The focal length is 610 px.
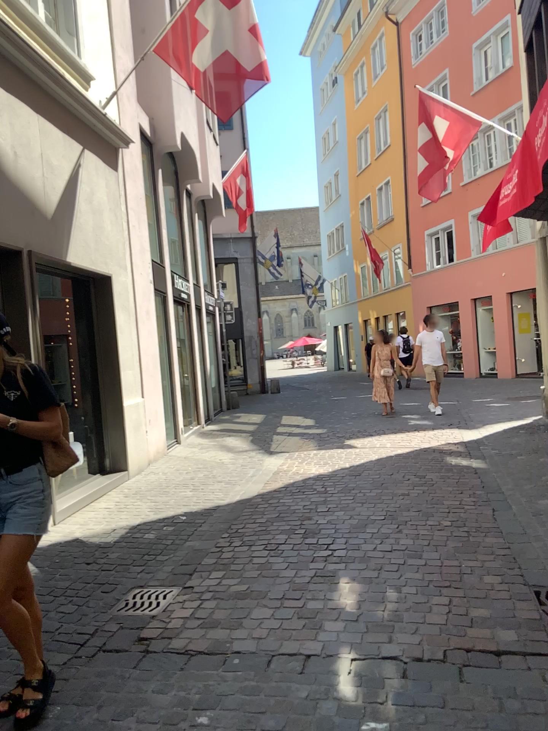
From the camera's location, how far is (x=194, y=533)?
4703mm

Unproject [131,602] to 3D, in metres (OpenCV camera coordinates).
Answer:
(-0.83, 1.38, 3.49)

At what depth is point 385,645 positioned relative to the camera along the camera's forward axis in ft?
9.07

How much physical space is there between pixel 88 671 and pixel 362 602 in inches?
55.4

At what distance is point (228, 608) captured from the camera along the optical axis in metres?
3.31

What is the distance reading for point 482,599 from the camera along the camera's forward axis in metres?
3.24

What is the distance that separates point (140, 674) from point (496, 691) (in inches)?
59.7

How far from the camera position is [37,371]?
2578mm

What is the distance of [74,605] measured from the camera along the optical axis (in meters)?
3.51

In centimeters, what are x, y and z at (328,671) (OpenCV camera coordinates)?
(23, 131, 258)

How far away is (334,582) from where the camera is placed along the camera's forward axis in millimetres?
3531

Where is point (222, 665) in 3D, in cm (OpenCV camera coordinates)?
(-24, 135, 271)

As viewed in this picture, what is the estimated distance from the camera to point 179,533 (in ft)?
15.5

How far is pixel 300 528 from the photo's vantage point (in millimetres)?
4586
